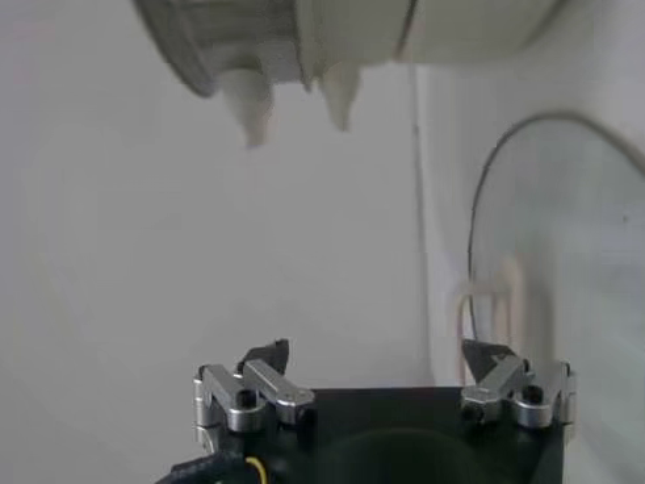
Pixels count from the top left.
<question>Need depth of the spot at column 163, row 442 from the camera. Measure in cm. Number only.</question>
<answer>70.9</answer>
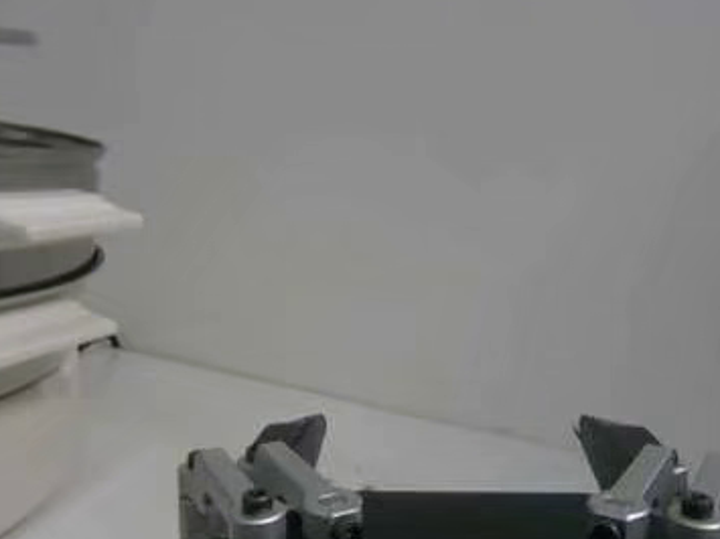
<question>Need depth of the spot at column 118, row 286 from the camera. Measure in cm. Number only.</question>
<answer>70.5</answer>
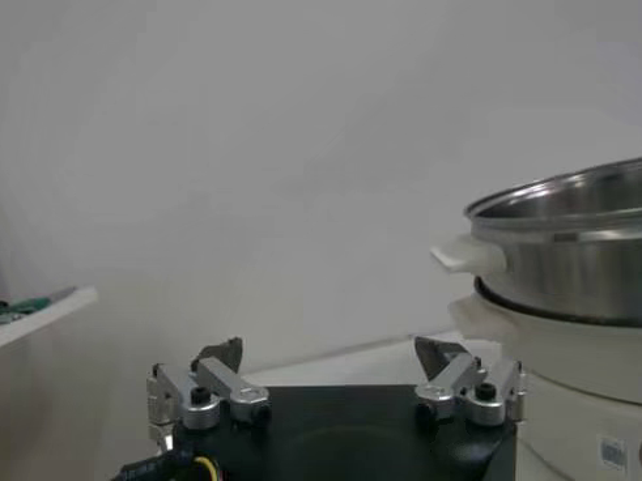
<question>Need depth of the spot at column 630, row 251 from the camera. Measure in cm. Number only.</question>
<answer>25.5</answer>
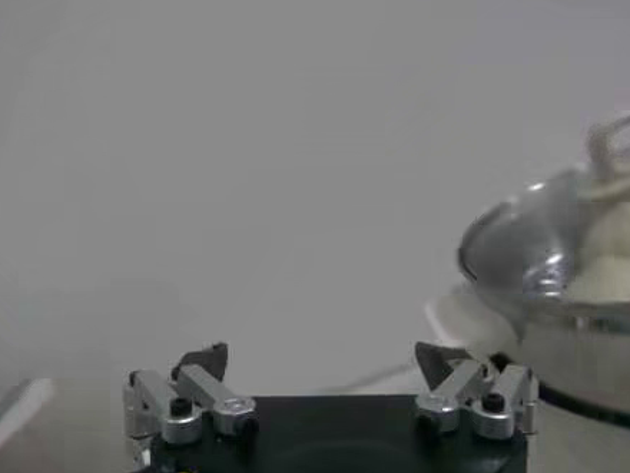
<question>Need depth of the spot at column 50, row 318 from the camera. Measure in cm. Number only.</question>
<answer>65.9</answer>
